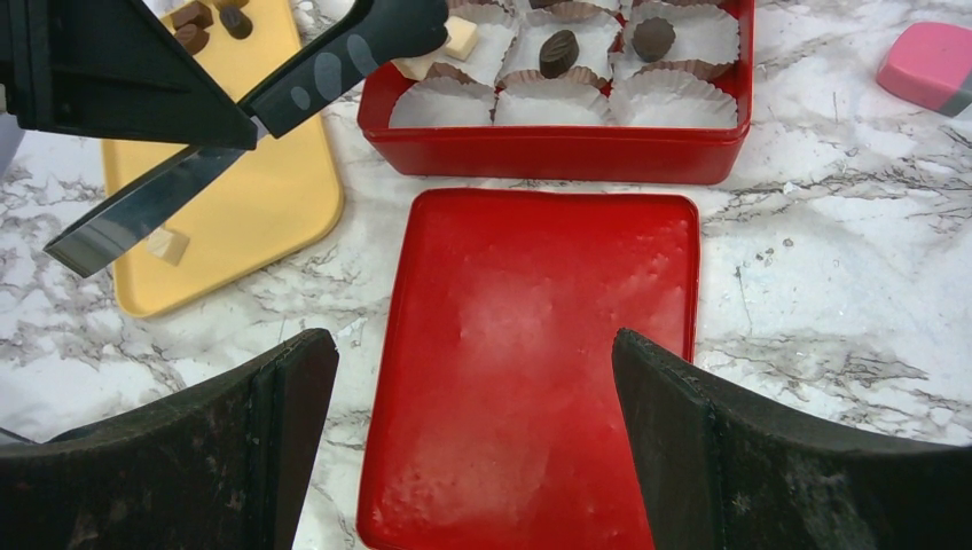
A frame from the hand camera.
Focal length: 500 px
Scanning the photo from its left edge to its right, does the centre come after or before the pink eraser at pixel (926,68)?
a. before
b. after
a.
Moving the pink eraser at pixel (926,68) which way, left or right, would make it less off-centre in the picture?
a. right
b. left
b.
